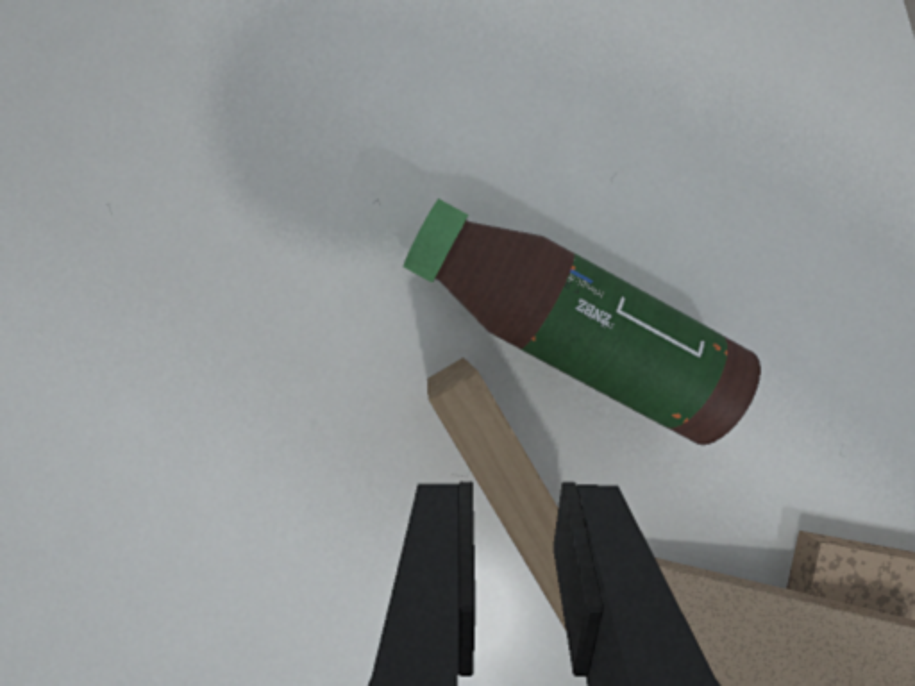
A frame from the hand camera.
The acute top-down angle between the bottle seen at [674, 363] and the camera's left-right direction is 28°.
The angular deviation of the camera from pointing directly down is 4°.
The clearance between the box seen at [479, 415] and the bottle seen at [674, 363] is 1.4 centimeters.
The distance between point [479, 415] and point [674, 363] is 8.0 centimeters.
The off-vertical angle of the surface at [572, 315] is 83°.
